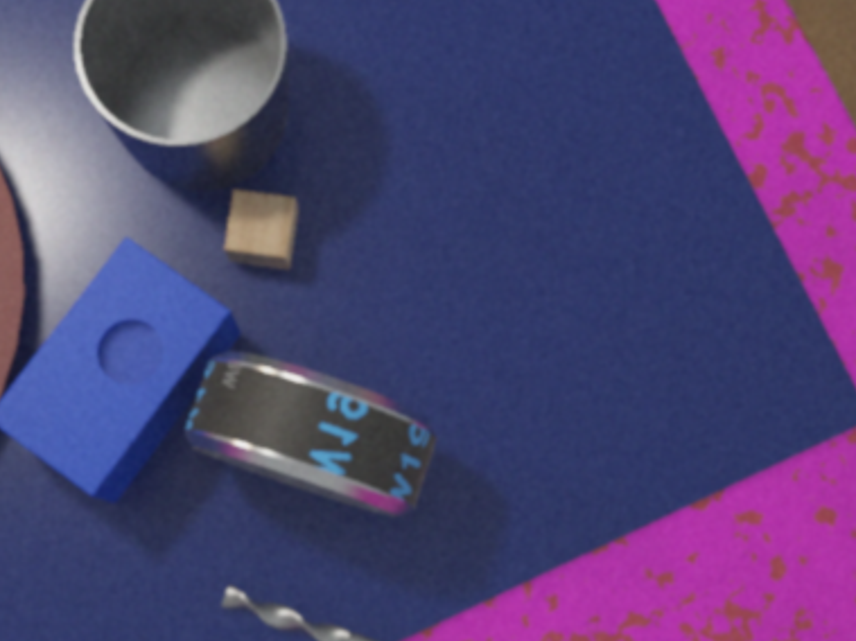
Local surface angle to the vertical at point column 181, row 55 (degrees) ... 90
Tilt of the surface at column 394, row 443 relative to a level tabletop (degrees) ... 43
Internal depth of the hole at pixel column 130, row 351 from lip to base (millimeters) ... 5
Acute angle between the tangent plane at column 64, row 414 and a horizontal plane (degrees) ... 0
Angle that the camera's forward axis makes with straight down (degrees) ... 10
